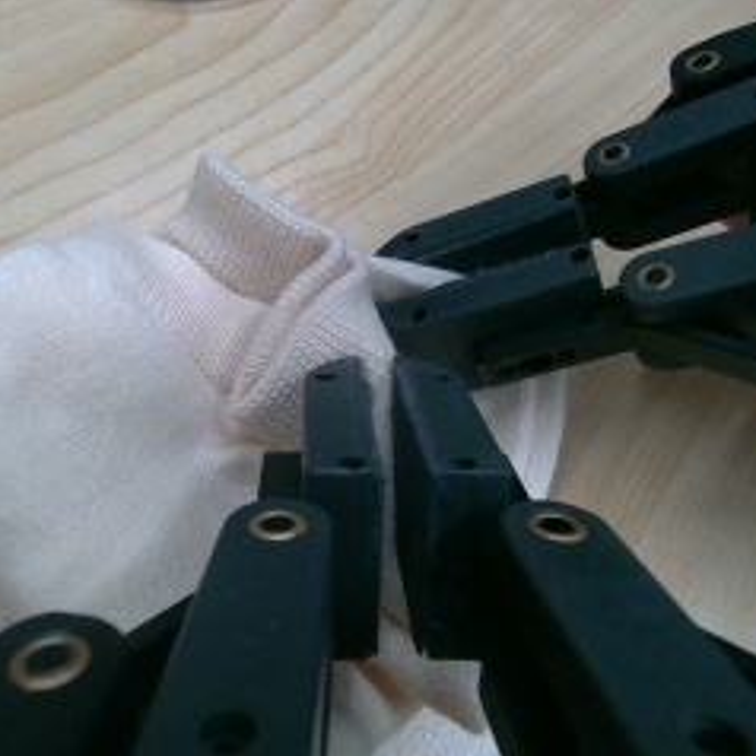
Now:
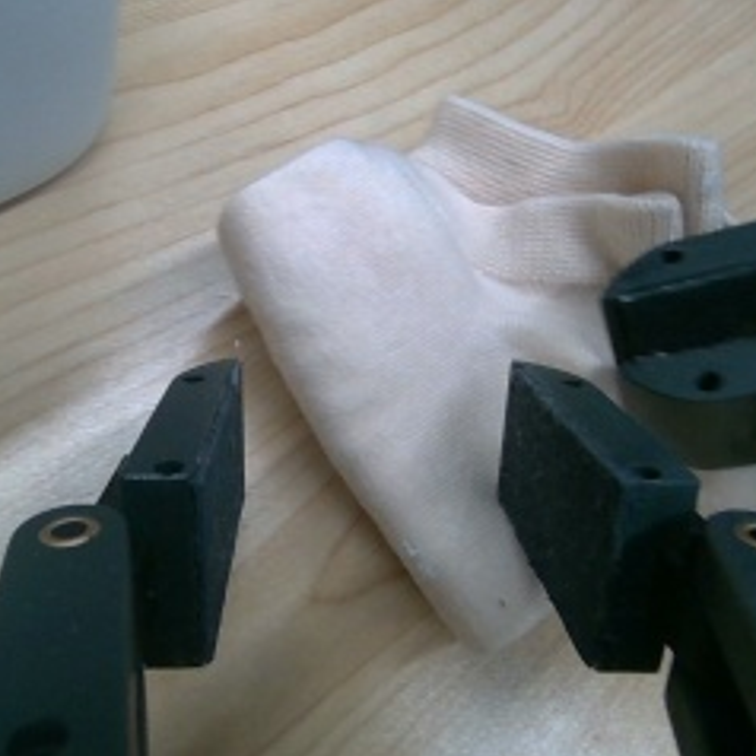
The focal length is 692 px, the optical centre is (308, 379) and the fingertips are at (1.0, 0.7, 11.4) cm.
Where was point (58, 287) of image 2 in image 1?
out of view
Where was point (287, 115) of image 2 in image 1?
[19, 203]
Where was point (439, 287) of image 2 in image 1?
[150, 425]
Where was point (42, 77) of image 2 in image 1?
out of view
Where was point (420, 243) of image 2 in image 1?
[126, 373]
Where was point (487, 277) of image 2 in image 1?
[218, 401]
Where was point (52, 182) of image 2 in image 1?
out of view
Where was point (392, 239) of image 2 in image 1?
[86, 372]
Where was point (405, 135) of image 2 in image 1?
[163, 210]
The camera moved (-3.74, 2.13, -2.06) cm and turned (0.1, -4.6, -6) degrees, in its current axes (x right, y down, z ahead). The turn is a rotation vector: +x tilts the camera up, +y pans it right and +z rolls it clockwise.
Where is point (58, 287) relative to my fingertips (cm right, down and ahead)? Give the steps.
In image 1: out of view, so can't triangulate
Depth by eye: about 12.8 cm
Right of the camera = (x - centre x) * depth / focal length = (58 - 308) * 12.8 / 692 = -4.6 cm
Down from the camera = (y - centre y) * depth / focal length = (287 - 379) * 12.8 / 692 = -1.7 cm
Offset = (right, down, depth) - fingertips = (-4.6, -1.7, 12.8) - (1.0, 0.7, 11.4) = (-5.6, -2.4, 1.4) cm
Between the fingers? no
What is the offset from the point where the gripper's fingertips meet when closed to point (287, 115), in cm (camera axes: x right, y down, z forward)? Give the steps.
In image 1: (19, 203)
Lens distortion: small
Without the rotation = (19, 203) rotated by (-0.1, 4.6, 6) degrees = (101, 184)
Shift in x = 101 - 287 = -186 px
Pixels from centre = 101 - 308 = -207 px
Depth = (focal length * move right - pixels from centre * move ahead) / shift = (692 * (-3.74) - (-207) * (-2.06)) / (-186) = (-2588.08 - 426.42) / (-186) = -3014.5 / (-186) = 16.2 cm
Right of the camera = (x - centre x) * depth / focal length = (287 - 308) * 16.2 / 692 = -0.5 cm
Down from the camera = (y - centre y) * depth / focal length = (115 - 379) * 16.2 / 692 = -6.2 cm
Offset = (right, down, depth) - fingertips = (-0.5, -6.2, 16.2) - (1.0, 0.7, 11.4) = (-1.5, -6.9, 4.8) cm
Between the fingers? no
